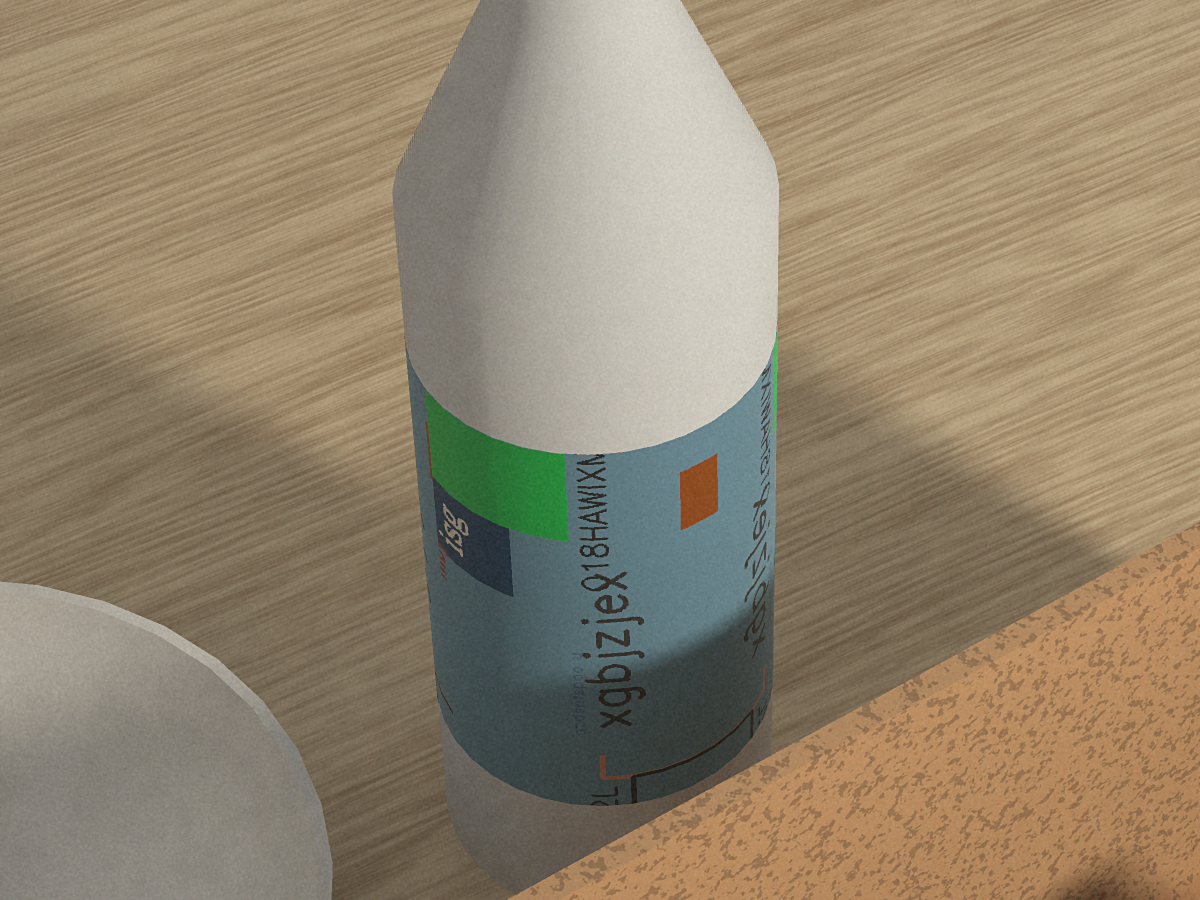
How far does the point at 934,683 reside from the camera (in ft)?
2.278

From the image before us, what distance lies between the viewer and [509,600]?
0.736m

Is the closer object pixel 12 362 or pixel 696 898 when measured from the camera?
pixel 696 898

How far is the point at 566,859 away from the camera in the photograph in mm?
793

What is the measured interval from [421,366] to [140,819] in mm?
160

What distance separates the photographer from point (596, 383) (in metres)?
0.684

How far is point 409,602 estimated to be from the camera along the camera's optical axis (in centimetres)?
87.4

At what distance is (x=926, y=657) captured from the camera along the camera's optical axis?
857 mm

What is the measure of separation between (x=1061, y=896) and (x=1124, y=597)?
0.093 meters

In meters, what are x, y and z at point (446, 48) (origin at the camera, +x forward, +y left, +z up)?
(1.023, 0.044, 0.115)

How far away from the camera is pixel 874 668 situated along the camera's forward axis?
855 mm

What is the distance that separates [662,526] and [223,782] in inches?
5.63

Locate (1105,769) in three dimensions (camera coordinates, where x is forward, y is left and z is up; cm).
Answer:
(75.1, -10.7, -6.7)

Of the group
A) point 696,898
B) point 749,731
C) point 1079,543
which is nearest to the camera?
point 696,898

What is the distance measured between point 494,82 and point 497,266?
0.035 metres

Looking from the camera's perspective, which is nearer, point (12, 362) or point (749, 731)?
point (749, 731)

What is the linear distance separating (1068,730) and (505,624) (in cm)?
11.8

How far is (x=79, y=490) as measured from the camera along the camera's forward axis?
0.904 metres

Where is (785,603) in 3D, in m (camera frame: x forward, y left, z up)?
(0.870, -0.045, -0.038)

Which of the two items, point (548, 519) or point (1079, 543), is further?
point (1079, 543)

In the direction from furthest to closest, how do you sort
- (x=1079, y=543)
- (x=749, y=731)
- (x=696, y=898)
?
(x=1079, y=543)
(x=749, y=731)
(x=696, y=898)

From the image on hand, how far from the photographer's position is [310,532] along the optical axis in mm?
891

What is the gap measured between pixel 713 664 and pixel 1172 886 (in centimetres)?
12.7
